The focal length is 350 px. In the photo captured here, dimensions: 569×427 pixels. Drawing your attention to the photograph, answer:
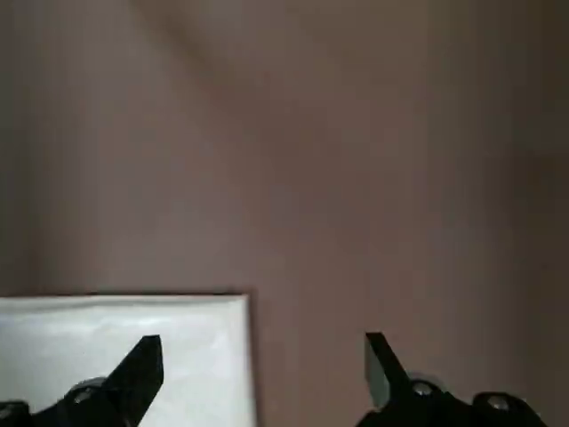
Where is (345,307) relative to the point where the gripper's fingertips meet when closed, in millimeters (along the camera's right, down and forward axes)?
(78, 53, 245)

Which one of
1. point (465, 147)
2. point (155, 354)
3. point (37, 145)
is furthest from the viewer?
point (37, 145)

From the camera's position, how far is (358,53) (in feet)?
1.258

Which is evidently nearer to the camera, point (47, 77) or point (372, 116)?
point (372, 116)

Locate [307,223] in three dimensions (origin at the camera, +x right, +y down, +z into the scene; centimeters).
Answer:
(2.5, 1.0, 40.1)

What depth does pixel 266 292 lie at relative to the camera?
1.353ft

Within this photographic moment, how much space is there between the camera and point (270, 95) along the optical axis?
0.399 meters

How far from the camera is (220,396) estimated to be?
0.420 m

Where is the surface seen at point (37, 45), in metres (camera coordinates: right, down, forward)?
(-0.314, -0.214, 0.433)

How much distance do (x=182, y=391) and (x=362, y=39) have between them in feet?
1.542

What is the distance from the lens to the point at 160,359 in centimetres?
14.0

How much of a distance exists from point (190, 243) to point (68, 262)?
0.553ft

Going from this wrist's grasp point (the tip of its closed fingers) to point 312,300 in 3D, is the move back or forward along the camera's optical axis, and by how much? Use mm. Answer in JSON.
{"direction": "forward", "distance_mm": 250}

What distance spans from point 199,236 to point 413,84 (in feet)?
0.991

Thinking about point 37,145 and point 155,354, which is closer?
point 155,354

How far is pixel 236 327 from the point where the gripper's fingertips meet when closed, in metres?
0.275

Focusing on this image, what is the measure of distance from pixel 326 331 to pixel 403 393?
322 millimetres

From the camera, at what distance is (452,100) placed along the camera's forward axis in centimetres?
37.3

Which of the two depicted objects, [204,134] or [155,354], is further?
[204,134]

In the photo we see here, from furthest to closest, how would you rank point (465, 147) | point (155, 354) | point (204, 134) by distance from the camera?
point (204, 134), point (465, 147), point (155, 354)

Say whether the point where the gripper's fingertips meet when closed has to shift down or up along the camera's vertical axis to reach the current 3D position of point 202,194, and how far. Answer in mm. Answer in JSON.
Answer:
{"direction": "up", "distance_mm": 80}

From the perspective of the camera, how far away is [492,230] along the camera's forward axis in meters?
0.374

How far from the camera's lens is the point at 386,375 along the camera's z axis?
0.107 metres

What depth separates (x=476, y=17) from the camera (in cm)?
36.5

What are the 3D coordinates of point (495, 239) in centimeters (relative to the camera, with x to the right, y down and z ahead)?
(23.0, 2.7, 37.5)

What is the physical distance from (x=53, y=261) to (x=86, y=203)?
0.297 ft

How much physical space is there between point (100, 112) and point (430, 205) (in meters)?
0.412
